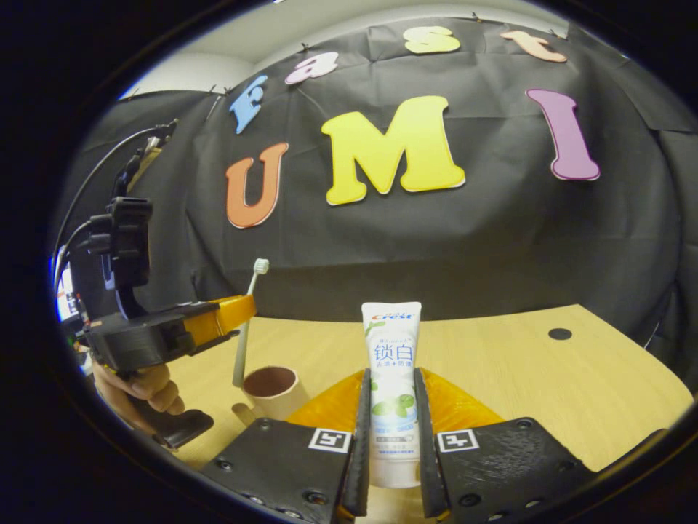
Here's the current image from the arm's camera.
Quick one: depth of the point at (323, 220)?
637 millimeters
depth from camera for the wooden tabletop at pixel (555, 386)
188 millimeters
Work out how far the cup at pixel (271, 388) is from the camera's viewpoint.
273 millimeters
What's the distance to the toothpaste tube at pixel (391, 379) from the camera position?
114 millimeters
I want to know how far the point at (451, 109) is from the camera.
429 millimeters
